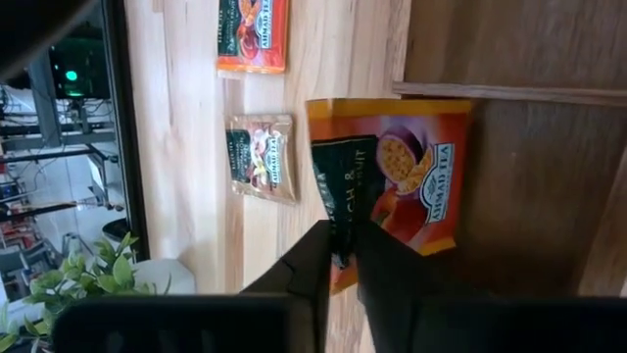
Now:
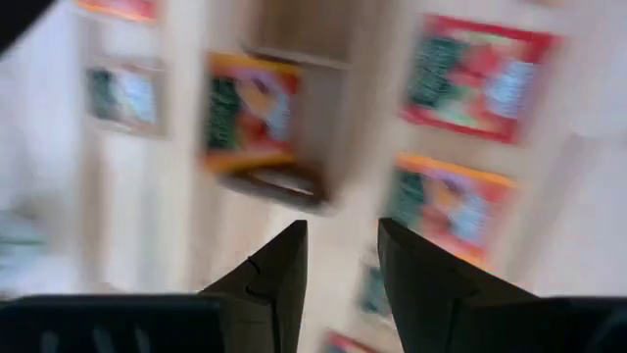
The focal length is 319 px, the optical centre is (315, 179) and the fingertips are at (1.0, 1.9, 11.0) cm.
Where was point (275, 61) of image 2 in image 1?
[435, 99]
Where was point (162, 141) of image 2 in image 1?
[294, 207]
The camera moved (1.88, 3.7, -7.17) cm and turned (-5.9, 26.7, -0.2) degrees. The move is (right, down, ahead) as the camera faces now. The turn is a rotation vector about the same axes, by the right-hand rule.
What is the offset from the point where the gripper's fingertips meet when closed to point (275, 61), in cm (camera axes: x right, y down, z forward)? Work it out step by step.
Match in image 1: (435, 99)
Lens distortion: small
Corrected for the turn = (435, 99) rotated by (5.9, -26.7, 0.2) degrees = (282, 69)
Shift in y = 69 − 61 = 8 px, too small to triangulate
Depth by eye ≈ 21.7 cm
Right of the camera = (x − centre x) × depth ÷ focal length = (275 − 315) × 21.7 ÷ 319 = -2.7 cm
Down from the camera = (y − centre y) × depth ÷ focal length = (61 − 179) × 21.7 ÷ 319 = -8.0 cm
From the fingertips = (right, down, depth) − fingertips = (-2.7, -8.0, 21.7) − (1.0, 1.9, 11.0) = (-3.7, -9.9, 10.7) cm
If I closed now, would that point be between the fingertips? no
